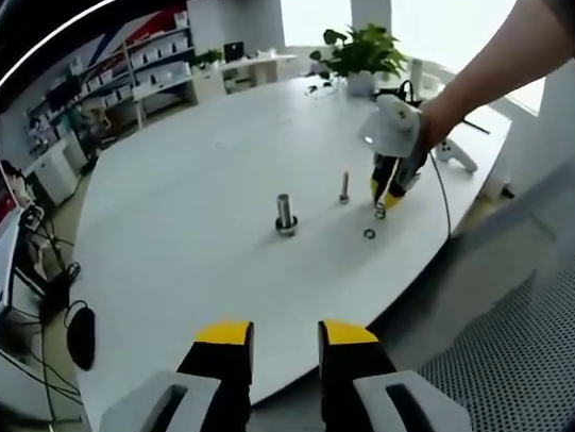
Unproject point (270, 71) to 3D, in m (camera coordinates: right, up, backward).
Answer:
(-0.253, 2.269, -3.023)

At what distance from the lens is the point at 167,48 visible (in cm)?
331.1

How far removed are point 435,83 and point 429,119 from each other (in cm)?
141.6

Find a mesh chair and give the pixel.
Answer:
(534,303)

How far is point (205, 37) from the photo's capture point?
11.792ft

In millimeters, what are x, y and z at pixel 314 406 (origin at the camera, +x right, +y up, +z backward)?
(31, -208, -180)

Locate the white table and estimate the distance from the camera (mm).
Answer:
(193,229), 381 mm

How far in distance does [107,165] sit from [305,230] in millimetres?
835

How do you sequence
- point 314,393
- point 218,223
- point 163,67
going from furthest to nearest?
1. point 163,67
2. point 218,223
3. point 314,393

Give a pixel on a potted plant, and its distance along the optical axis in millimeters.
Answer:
(358,53), 729 millimeters

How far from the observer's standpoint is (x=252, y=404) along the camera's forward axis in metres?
0.18

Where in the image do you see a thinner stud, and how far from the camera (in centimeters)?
[345, 186], 37.3 centimeters

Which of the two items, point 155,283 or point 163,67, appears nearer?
point 155,283

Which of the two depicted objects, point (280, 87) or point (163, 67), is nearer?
point (280, 87)

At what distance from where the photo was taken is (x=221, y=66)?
2667mm

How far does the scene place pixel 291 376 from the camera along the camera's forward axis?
0.21m

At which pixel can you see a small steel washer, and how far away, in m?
[379, 211], 0.374 m

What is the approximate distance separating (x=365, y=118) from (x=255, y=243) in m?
0.59

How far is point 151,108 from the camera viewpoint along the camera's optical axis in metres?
3.96

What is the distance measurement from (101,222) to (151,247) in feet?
0.75

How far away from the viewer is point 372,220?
361mm

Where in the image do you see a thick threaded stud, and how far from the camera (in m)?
(287,214), 0.328 m

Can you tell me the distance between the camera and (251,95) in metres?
0.99
